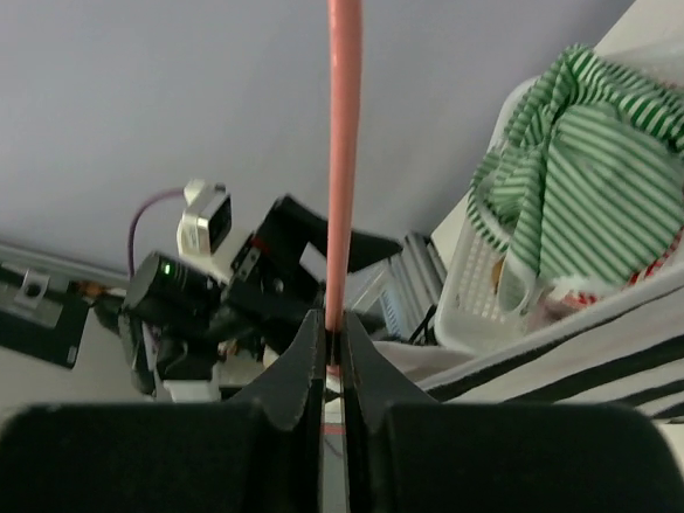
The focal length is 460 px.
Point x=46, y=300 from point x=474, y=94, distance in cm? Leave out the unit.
80.1
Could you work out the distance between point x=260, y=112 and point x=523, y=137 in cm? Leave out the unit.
36.2
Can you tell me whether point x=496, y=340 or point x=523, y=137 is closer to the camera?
point x=523, y=137
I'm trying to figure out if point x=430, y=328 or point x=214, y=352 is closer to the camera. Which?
point x=214, y=352
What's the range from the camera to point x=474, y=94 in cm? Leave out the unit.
69.0
